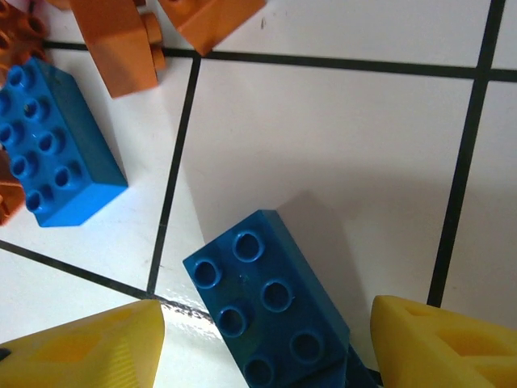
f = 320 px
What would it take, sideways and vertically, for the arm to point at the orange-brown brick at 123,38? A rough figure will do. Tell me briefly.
47 millimeters left and 73 millimeters up, then it's aligned.
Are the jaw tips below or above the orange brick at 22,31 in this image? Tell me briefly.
The jaw tips appear below the orange brick at 22,31 in the image.
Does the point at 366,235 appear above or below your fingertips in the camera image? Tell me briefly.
The point at 366,235 appears above the fingertips in the camera image.
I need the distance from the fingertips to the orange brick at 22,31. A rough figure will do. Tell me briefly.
Approximately 160 millimeters.
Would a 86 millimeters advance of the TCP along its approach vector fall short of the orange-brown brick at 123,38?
no
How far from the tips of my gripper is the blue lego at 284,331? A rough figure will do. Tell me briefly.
About 7 millimeters straight-line.
